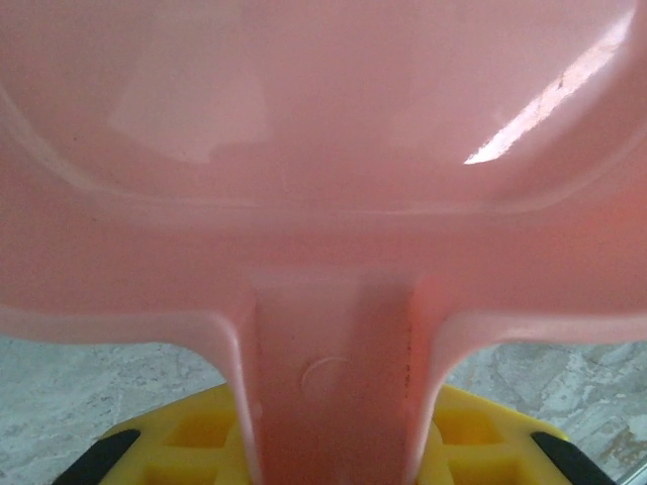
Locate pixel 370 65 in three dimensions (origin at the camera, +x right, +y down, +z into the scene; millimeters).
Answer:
(7, -31, 69)

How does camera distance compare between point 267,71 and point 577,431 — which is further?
point 577,431

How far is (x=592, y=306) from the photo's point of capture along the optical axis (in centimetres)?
4.8

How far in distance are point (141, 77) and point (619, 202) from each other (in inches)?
3.37

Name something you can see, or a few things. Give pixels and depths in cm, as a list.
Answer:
- pan (324, 152): 7.4 cm

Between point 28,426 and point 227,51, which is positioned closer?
point 227,51

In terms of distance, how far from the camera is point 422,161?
0.07 m

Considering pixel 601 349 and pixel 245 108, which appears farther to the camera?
pixel 601 349

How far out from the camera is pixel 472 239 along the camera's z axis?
6.5 cm

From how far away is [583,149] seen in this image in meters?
0.07

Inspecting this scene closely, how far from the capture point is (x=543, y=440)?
0.06 meters

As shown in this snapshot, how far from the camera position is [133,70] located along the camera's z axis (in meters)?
0.07

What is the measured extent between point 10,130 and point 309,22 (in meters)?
0.06

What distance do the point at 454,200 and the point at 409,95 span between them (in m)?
0.02

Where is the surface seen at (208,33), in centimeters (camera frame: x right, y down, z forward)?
(-2.0, -3.6, 6.7)

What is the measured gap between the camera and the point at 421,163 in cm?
7.5

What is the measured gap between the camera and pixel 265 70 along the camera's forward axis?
69 millimetres
